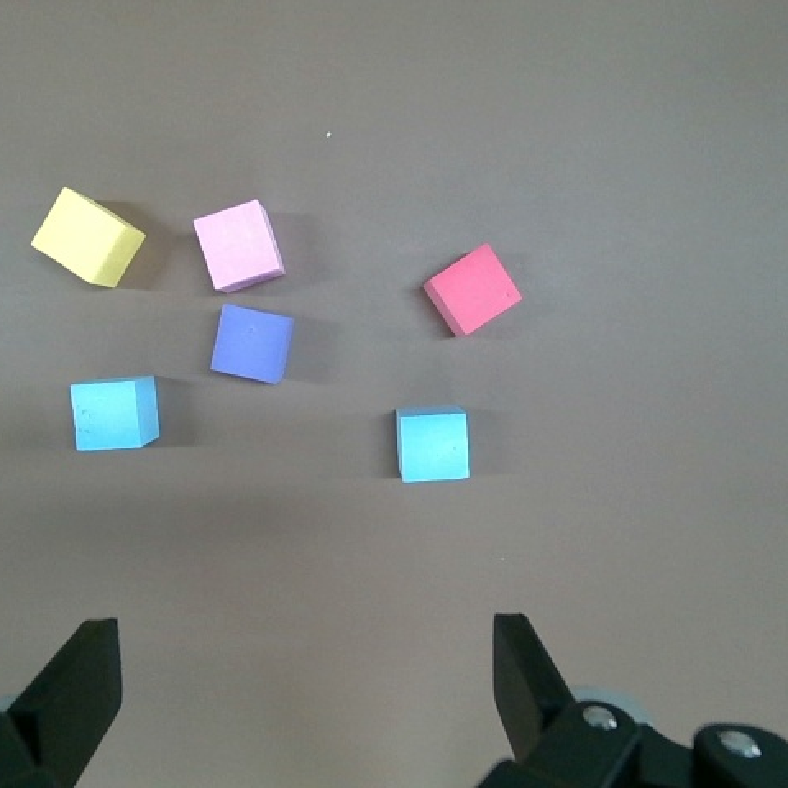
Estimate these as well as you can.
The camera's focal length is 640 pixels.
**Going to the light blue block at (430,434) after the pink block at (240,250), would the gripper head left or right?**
right

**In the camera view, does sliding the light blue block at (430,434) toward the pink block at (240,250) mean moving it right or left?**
left

